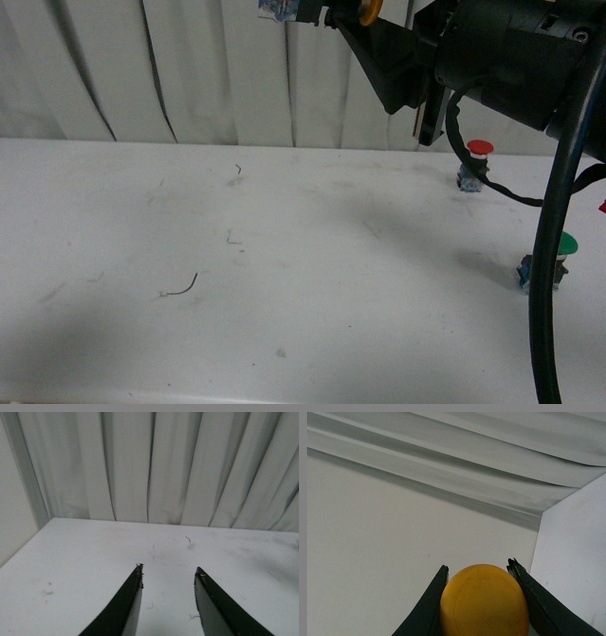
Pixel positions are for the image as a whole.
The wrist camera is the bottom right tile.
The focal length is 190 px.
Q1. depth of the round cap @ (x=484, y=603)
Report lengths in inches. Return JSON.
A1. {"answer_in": 2.8}

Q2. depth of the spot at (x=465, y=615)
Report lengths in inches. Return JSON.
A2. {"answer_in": 2.7}

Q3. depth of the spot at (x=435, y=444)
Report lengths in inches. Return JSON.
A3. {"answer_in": 19.8}

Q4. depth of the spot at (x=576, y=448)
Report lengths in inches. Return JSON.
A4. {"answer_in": 16.7}

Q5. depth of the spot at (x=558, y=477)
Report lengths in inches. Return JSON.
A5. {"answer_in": 21.1}

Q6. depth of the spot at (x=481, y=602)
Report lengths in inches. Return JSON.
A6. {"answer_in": 2.8}

